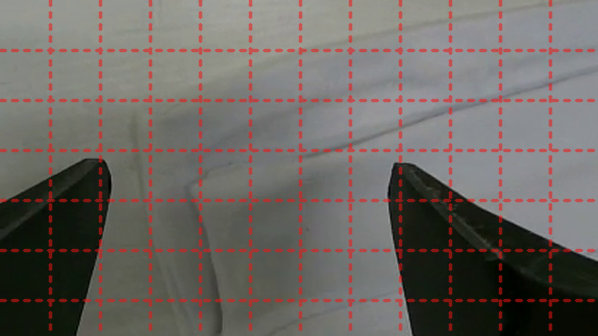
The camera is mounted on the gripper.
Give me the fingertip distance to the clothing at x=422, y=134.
roughly 9.5 cm
